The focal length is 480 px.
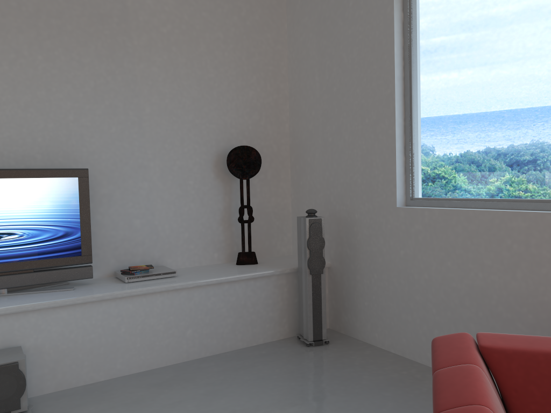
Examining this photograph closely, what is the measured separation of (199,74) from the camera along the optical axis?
4.48 meters

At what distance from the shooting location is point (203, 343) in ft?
12.9

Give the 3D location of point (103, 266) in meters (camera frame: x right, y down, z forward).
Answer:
(-1.47, 0.51, 4.06)

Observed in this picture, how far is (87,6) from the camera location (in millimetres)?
3938

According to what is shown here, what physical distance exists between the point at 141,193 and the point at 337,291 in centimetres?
201

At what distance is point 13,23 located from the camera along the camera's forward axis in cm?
366

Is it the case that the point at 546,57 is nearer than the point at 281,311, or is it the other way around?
the point at 546,57

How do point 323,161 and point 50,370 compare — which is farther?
point 323,161

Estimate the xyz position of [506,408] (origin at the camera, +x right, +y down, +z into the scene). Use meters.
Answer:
(0.90, 0.79, 1.87)

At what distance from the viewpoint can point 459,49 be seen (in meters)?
3.41

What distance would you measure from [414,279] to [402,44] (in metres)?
1.86

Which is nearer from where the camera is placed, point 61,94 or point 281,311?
point 61,94

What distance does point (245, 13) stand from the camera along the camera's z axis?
4725mm

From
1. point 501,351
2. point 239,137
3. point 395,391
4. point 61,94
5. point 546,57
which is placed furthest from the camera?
point 239,137

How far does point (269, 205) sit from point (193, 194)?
33.5 inches

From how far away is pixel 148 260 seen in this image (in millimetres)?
4266

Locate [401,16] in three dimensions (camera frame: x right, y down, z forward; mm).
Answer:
(995, -1506, 3779)

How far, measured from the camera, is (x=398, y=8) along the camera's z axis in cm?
376

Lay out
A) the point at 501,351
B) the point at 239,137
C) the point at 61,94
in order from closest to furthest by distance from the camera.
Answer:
the point at 501,351 → the point at 61,94 → the point at 239,137

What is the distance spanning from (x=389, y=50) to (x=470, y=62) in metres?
0.69

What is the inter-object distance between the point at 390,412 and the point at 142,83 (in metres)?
3.26

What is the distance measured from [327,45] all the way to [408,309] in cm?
247

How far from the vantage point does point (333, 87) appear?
14.4 ft
